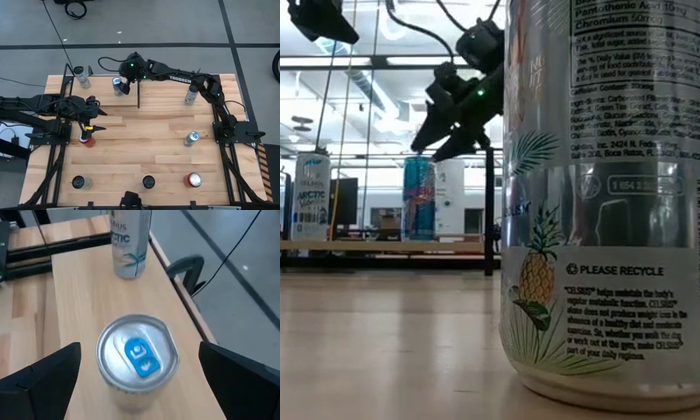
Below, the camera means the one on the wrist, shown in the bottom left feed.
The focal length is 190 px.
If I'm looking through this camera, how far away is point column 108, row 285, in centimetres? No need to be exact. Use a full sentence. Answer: Measured from the camera, point column 108, row 285 is 32cm away.
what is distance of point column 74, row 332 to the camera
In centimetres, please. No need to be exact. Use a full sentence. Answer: From the lens, point column 74, row 332 is about 27cm away.
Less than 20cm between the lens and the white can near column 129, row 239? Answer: No.
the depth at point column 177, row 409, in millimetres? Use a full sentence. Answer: From the viewpoint of this photo, point column 177, row 409 is 223mm away.
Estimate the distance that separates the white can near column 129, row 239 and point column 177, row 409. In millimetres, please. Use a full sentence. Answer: The vector from the white can near column 129, row 239 to point column 177, row 409 has a length of 226mm.
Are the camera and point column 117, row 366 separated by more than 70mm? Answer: Yes.
